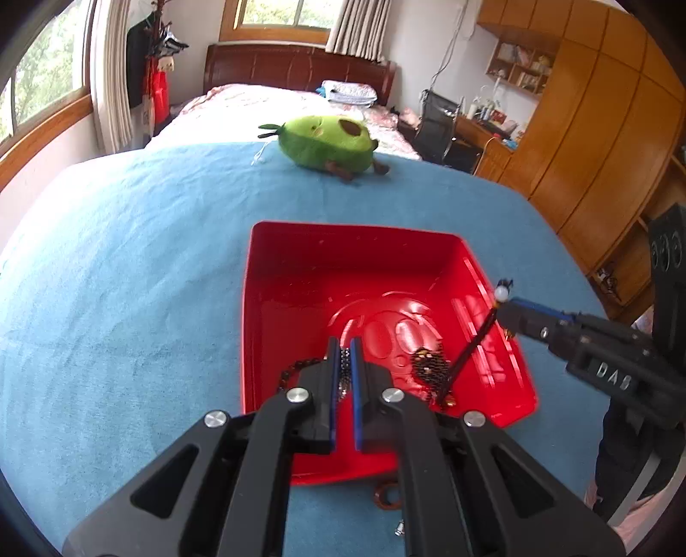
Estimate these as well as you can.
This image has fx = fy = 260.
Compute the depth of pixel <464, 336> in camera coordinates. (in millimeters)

The depth is 290 millimeters.

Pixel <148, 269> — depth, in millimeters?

It's roughly 250 millimeters from the lens.

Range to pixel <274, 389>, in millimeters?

Depth: 209 millimeters.

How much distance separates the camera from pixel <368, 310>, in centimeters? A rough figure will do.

Its depth is about 29 centimeters.

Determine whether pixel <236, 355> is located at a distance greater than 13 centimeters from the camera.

Yep

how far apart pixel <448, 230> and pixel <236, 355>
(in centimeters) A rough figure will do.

roughly 38 centimeters

